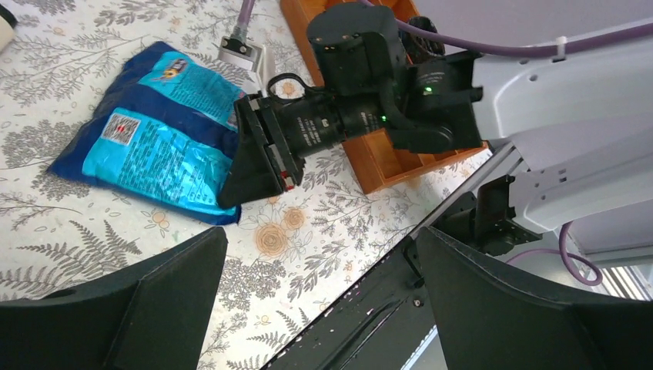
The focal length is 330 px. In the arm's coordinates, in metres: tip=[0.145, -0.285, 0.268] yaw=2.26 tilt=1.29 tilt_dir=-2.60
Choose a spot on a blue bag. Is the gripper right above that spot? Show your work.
Blue bag: at (152, 146)
Going straight down, the gripper lands at: (218, 284)
Error right in the image ≈ -0.089 m
Error up in the image ≈ 0.125 m
Image right, in the arm's axes = (cos(yaw), sin(yaw)) = (cos(2.26), sin(2.26)) = (-0.636, 0.772)
Image up, in the arm's axes = (-sin(yaw), cos(yaw)) = (-0.772, -0.636)
Move = error right × image right + error up × image up = -0.089 × (-0.636, 0.772) + 0.125 × (-0.772, -0.636) = (-0.040, -0.148) m
Goal = tip + move = (0.145, -0.285) + (-0.040, -0.148) = (0.105, -0.433) m
Distance to move = √((-0.040)² + (-0.148)²) = 0.153 m
Lined up (within 0.02 m)? 0.153 ≥ 0.02, so no
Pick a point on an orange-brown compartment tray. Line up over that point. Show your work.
Orange-brown compartment tray: at (375, 163)
Going straight down, the gripper lands at: (218, 284)
Error right in the image ≈ 0.180 m
Error up in the image ≈ 0.165 m
Image right, in the arm's axes = (cos(yaw), sin(yaw)) = (cos(2.26), sin(2.26)) = (-0.636, 0.772)
Image up, in the arm's axes = (-sin(yaw), cos(yaw)) = (-0.772, -0.636)
Move = error right × image right + error up × image up = 0.180 × (-0.636, 0.772) + 0.165 × (-0.772, -0.636) = (-0.242, 0.034) m
Goal = tip + move = (0.145, -0.285) + (-0.242, 0.034) = (-0.097, -0.251) m
Distance to move = √((-0.242)² + 0.034²) = 0.244 m
Lined up to begin with (within 0.02 m)? 0.244 ≥ 0.02, so no
